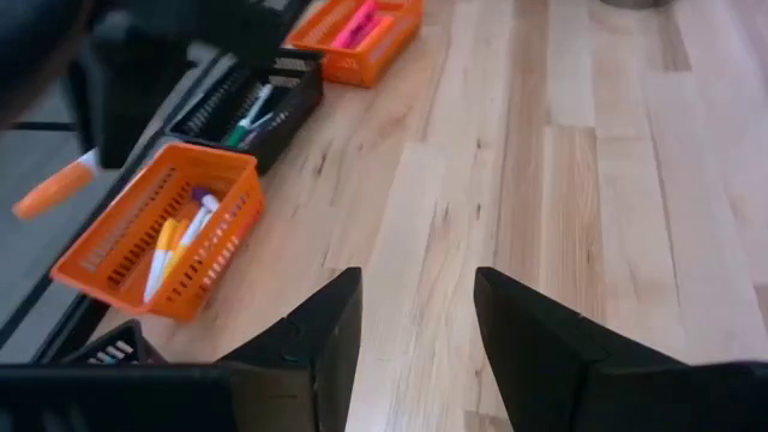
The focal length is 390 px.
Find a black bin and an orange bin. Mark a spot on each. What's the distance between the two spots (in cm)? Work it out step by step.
Black bin: at (204, 126), depth ≈ 42.6 cm
Orange bin: at (102, 265), depth ≈ 33.5 cm
Difference in the image plane ≈ 15.0 cm
Depth difference = 42.6 - 33.5 = 9.1 cm
Straight-line distance = √(difference in the image plane² + depth difference²) = √(15.0² + 9.1²) = 17.5 cm
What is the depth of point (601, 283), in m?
0.27
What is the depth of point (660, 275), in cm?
26.7
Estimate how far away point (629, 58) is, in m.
0.40
